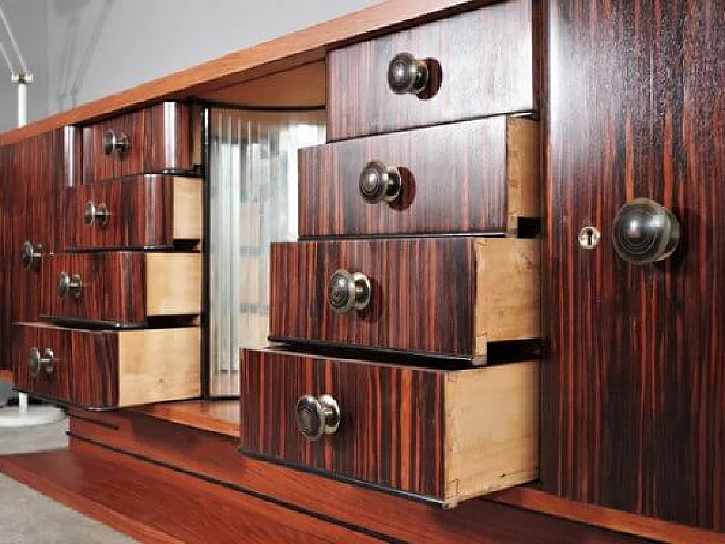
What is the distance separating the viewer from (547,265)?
724mm

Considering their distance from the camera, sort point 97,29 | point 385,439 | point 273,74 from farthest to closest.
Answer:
point 97,29 → point 273,74 → point 385,439

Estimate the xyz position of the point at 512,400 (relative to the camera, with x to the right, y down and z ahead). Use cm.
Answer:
(12, 11, 72)

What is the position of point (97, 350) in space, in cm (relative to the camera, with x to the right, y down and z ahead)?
(-37, 11, 122)

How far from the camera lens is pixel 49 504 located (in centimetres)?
132

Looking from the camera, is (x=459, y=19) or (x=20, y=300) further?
(x=20, y=300)

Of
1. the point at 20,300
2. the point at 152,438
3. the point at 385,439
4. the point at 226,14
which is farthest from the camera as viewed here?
the point at 226,14

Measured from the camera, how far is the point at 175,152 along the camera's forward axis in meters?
1.25

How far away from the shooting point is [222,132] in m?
1.29

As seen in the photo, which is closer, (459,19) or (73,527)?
(459,19)

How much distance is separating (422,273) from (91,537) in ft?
2.21

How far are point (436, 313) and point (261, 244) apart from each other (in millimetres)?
606

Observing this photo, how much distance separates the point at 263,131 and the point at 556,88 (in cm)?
66

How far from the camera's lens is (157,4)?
2248mm

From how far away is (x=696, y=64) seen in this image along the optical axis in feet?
2.05

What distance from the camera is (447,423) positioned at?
68cm

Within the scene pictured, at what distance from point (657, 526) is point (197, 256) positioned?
31.9 inches

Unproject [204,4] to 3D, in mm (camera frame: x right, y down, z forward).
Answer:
(-372, -628, 2054)

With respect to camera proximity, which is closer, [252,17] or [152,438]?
[152,438]

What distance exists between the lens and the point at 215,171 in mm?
1291

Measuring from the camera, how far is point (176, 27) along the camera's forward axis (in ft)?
7.10

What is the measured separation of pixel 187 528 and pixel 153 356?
0.26 m

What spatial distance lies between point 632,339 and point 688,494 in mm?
119
